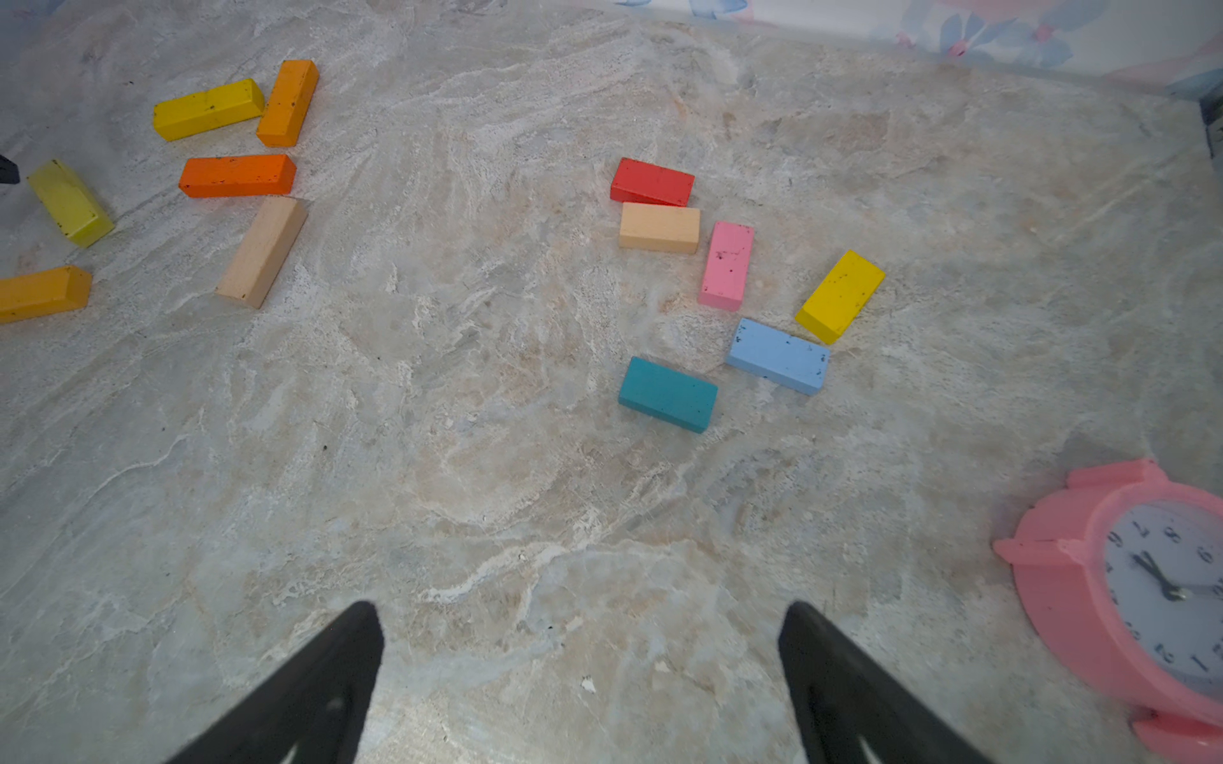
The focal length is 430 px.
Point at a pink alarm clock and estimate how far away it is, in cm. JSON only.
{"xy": [1072, 555], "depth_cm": 21.7}
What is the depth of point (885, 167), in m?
0.353
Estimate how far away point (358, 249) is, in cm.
34.6
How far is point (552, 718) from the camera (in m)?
0.238
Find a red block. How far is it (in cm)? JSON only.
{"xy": [647, 184], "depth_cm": 34.0}
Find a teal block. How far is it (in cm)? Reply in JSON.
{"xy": [664, 393], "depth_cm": 28.3}
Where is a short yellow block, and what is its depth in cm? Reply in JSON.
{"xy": [834, 306], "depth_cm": 29.7}
